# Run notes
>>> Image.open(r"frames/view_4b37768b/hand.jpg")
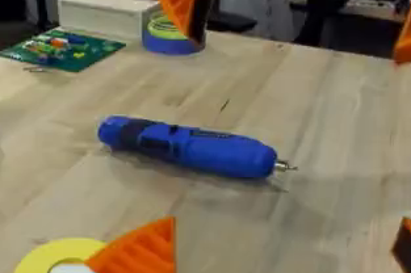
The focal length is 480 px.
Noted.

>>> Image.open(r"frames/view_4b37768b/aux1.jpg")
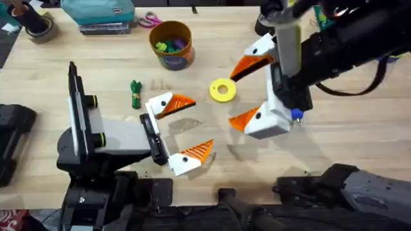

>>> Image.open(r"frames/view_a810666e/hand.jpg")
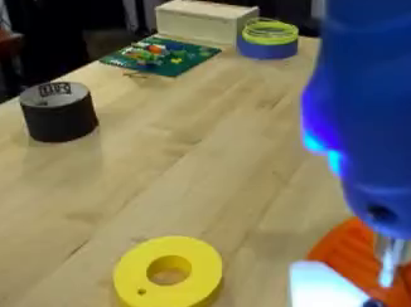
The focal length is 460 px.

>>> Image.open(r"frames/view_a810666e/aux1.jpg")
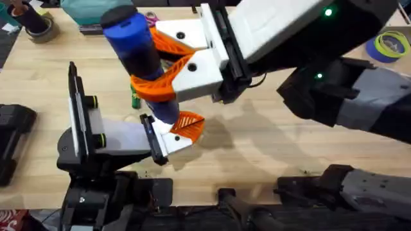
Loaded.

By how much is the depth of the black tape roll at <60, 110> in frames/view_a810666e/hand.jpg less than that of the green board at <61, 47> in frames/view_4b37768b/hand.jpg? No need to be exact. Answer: 297mm
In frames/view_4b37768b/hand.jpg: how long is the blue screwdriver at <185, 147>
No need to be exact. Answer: about 225mm
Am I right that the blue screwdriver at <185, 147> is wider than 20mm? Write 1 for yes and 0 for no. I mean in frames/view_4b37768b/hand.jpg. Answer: 1
